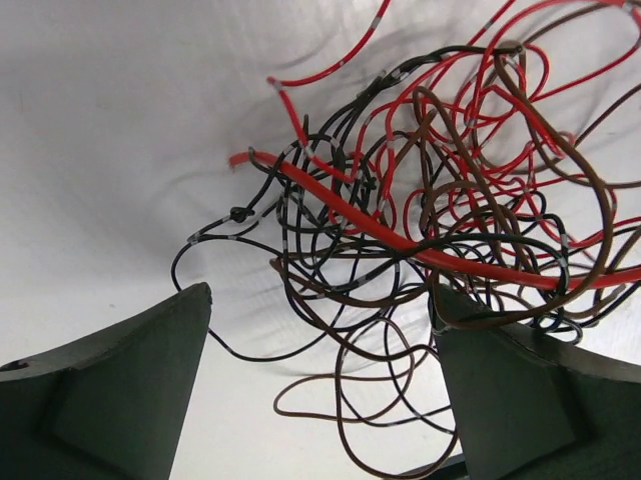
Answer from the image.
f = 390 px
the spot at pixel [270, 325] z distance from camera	7 in.
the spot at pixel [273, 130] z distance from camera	5 in.
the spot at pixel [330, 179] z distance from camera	6 in.
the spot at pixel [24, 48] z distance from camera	4 in.
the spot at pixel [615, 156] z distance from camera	6 in.
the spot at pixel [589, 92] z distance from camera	5 in.
